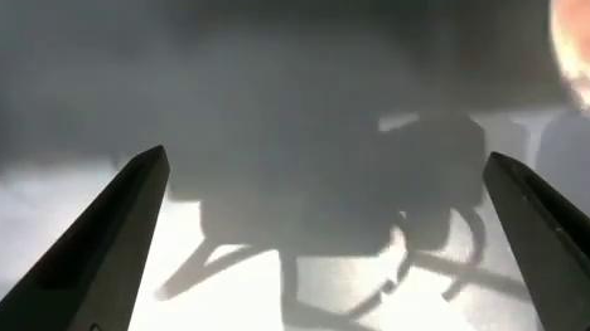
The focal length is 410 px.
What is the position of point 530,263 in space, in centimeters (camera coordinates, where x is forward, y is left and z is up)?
(10.3, -5.9, -2.5)

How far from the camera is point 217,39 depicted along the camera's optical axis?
15.7 cm

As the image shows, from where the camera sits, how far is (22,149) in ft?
0.536

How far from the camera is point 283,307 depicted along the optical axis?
165 millimetres

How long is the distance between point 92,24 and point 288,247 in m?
0.112

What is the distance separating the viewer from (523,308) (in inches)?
6.46

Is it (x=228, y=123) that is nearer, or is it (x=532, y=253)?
(x=532, y=253)

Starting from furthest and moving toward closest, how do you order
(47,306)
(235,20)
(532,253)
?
1. (235,20)
2. (532,253)
3. (47,306)

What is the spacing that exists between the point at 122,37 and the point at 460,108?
0.130 metres

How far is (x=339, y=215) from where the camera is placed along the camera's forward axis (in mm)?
163

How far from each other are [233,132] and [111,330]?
0.088m

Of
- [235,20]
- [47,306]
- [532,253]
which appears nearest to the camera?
[47,306]

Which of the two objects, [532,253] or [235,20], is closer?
[532,253]

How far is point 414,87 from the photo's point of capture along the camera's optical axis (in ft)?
0.517

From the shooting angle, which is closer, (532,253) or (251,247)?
(532,253)

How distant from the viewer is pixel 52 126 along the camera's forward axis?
0.162 metres

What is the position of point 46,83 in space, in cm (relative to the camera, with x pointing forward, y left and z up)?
(16.1, 9.5, 3.1)

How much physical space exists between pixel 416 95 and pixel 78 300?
0.424 ft

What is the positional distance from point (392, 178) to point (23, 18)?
0.152 meters

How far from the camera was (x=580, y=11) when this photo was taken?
0.137m

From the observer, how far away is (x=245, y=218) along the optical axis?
163 mm

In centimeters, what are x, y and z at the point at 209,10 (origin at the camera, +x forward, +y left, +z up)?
(15.5, 3.1, 5.7)
